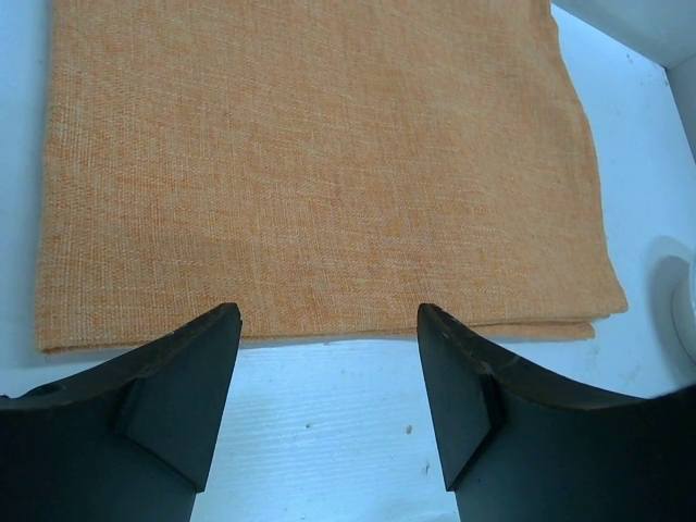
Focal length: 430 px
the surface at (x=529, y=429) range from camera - 6.3 centimeters
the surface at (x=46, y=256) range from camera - 18.6 centimeters
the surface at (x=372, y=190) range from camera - 29.4 centimeters
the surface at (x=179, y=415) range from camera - 9.7 centimeters
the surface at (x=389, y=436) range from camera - 26.3 centimeters
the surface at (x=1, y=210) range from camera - 20.0 centimeters
